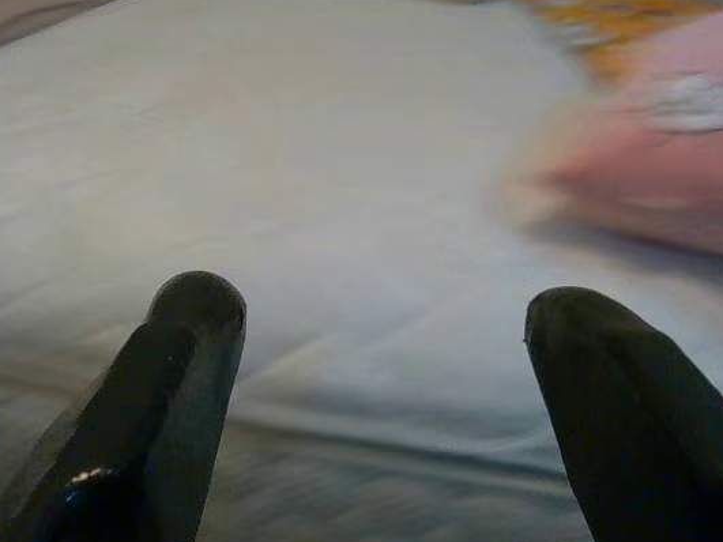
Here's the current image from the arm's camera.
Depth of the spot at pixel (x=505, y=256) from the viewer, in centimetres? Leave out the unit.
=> 43.8
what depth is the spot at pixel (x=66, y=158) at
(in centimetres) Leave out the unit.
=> 48.0
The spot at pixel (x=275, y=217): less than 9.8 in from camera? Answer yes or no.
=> No
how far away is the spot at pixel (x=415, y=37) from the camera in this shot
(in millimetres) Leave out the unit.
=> 925
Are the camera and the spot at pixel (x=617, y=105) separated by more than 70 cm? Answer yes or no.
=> No
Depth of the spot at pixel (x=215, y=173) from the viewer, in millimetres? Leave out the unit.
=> 490
